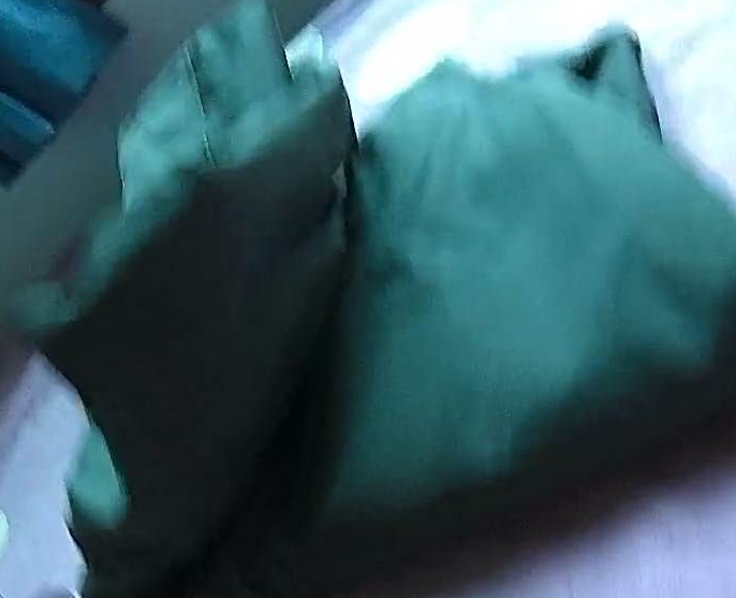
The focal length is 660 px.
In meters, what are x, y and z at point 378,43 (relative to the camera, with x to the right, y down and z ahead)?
(0.013, -0.205, 0.499)

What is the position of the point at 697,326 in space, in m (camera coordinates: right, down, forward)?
(0.081, 0.003, 0.147)

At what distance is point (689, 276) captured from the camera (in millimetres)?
150

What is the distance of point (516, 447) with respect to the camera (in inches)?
6.74

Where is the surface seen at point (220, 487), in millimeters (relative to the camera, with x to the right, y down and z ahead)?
(-47, 60, 201)

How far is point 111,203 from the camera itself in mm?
1012

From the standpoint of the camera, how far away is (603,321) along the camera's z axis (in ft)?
0.543

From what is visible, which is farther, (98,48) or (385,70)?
(98,48)

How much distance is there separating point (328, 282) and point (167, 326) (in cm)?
6.8

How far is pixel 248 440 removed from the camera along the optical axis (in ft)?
0.660

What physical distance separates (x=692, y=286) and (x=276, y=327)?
11.7 centimetres

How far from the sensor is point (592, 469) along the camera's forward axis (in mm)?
167

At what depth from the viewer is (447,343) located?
0.193 meters

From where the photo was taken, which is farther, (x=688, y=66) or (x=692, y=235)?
(x=688, y=66)

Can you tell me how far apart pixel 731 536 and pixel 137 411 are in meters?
0.160

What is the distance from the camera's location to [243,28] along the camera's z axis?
0.290 metres

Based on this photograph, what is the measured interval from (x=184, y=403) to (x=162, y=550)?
6.6cm

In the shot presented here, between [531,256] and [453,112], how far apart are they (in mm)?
97

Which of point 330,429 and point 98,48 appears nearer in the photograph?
point 330,429

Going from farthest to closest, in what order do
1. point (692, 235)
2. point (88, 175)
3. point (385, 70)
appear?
point (88, 175), point (385, 70), point (692, 235)

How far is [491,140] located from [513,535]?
0.445 ft

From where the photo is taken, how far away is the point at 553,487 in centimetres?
17.2

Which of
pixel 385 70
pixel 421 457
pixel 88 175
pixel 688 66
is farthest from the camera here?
pixel 88 175
